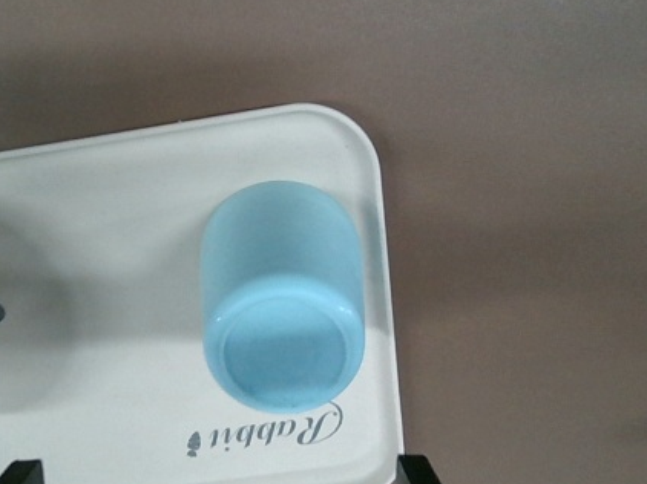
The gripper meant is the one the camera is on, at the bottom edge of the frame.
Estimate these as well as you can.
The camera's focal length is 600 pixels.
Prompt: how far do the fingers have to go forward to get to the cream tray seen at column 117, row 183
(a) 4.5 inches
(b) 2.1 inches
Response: a

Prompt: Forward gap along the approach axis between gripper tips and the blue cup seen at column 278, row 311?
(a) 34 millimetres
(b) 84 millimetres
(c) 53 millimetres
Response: a

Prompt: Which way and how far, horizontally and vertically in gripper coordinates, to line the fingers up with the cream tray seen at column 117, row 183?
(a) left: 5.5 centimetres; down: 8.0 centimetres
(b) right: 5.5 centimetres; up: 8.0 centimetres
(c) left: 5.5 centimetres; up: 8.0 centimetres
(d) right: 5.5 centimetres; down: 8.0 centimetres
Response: c

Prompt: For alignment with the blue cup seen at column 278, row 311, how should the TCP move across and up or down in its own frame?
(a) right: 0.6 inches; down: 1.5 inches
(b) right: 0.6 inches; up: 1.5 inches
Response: b

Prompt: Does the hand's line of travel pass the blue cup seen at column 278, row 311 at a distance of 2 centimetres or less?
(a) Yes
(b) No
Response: b

